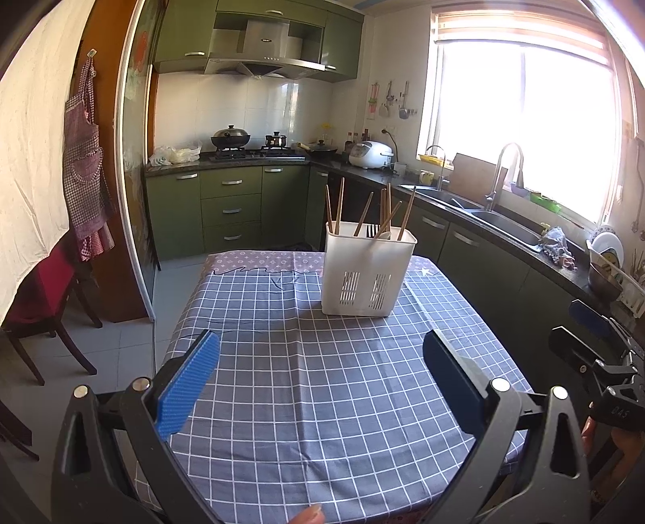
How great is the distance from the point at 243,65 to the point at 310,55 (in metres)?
0.65

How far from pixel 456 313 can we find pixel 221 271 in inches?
20.85

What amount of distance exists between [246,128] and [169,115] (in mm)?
740

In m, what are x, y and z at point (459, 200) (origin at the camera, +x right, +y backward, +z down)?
(0.797, -1.229, -0.363)

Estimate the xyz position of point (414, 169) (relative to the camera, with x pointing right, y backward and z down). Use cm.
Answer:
(70.1, -166.2, -70.4)

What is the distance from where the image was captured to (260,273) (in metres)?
0.54

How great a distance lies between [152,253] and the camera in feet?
5.06

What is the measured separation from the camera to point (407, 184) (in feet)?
4.44

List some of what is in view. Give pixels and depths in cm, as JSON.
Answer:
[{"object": "bench", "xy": [281, 403], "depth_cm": 28.1}]

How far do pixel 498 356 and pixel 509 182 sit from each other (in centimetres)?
123.2

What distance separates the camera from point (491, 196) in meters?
1.07

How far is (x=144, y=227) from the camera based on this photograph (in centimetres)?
135.1

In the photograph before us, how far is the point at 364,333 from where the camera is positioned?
16.03 inches

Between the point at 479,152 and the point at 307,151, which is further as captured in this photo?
the point at 307,151

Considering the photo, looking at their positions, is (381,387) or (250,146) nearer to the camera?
(381,387)

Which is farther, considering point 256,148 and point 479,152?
point 256,148

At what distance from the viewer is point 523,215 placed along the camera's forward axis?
102.8 cm

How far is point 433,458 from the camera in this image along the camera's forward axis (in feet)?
0.69
